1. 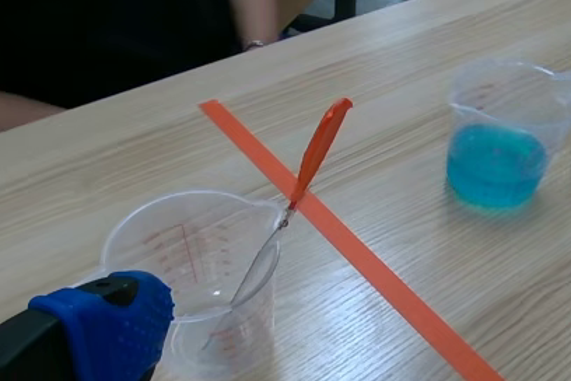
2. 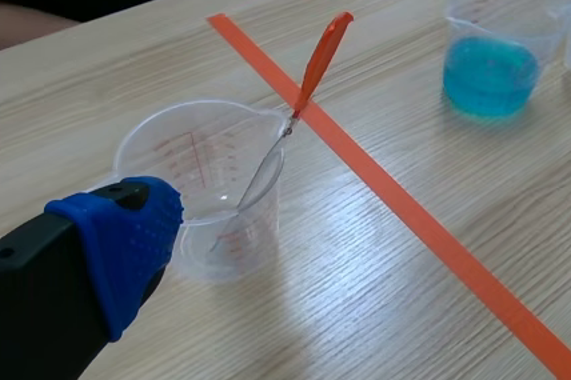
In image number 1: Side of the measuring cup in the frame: right.
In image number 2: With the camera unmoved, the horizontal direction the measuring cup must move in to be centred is left.
